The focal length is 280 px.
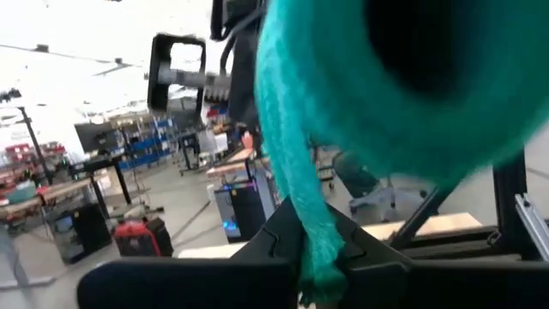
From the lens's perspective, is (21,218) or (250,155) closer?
(250,155)

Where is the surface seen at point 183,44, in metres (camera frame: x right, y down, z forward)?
(-0.064, -0.077, 0.189)

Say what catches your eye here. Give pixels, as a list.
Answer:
- roll (344, 77)

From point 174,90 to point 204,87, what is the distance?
21 mm

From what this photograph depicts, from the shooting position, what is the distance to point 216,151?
377.1 centimetres

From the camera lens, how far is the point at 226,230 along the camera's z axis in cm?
256.5

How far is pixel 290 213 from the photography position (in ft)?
0.27

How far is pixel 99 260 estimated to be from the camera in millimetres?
2842

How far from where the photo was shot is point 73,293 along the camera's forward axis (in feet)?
7.58

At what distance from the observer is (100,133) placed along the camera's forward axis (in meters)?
3.73

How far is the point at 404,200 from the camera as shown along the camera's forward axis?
7.565 feet

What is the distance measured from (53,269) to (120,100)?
2422mm

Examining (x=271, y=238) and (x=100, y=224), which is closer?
(x=271, y=238)

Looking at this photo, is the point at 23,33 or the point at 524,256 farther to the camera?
the point at 23,33

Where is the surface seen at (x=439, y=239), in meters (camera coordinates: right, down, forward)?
(0.328, 0.165, 0.554)

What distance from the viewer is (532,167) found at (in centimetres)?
251.2

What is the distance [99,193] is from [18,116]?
1.52 meters

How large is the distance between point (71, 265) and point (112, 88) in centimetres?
252.5
